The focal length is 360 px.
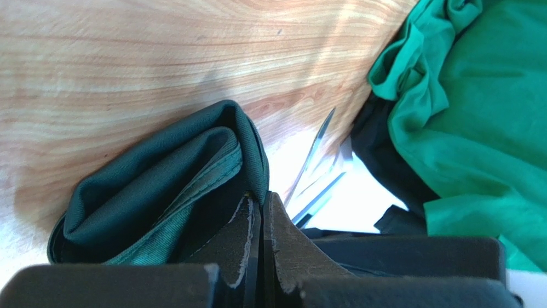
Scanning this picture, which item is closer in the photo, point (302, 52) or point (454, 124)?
point (302, 52)

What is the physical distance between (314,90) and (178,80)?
6.04 inches

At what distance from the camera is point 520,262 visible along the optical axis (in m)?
0.349

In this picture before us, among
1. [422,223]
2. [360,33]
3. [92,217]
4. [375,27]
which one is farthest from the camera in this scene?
[422,223]

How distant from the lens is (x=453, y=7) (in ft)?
1.639

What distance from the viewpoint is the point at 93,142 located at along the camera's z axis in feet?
0.351

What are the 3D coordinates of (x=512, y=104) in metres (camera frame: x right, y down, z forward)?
(0.302, -0.063, 0.454)

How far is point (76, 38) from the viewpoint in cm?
8.2

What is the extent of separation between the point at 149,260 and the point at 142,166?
0.033 meters

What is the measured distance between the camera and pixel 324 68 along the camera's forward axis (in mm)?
251

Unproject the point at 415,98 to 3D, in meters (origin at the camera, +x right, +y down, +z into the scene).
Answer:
(0.176, -0.068, 0.443)

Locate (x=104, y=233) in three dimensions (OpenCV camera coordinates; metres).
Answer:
(-0.056, 0.026, 0.115)

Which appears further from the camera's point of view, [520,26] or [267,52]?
[520,26]

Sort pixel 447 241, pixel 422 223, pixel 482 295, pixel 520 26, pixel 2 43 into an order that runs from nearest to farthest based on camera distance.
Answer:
pixel 482 295
pixel 2 43
pixel 447 241
pixel 422 223
pixel 520 26

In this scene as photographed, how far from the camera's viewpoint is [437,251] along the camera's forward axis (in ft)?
0.508

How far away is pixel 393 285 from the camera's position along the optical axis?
0.105 ft

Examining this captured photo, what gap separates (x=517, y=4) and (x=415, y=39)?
0.266 m

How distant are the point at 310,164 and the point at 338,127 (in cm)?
5.5

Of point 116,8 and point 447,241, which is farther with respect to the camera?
point 447,241

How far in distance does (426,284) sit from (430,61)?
512 millimetres

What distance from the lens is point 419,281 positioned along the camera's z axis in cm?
3.2

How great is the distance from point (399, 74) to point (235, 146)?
345 millimetres

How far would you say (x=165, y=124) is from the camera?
0.434 feet
